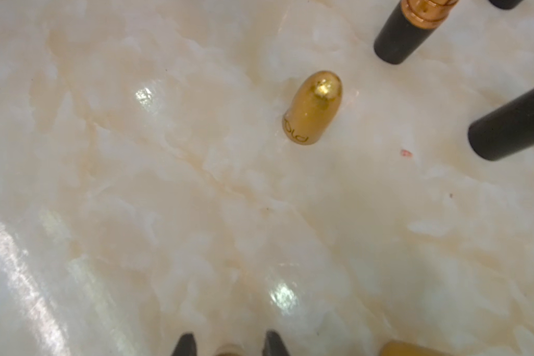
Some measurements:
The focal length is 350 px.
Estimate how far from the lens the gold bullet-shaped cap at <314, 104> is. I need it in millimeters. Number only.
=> 135
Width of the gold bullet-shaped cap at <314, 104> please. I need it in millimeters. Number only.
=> 17
